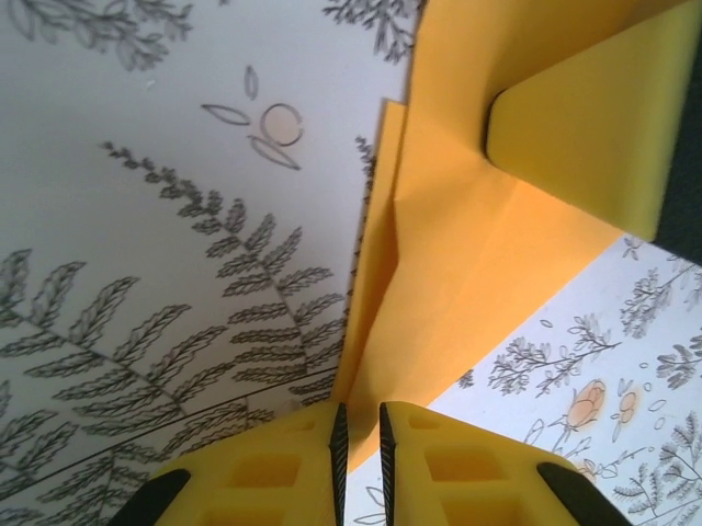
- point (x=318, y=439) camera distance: 7cm.
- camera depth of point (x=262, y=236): 8cm.
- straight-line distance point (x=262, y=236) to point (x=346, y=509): 7cm.
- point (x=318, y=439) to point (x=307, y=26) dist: 7cm.
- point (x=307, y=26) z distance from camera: 7cm.
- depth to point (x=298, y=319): 9cm.
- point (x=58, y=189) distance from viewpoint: 6cm.
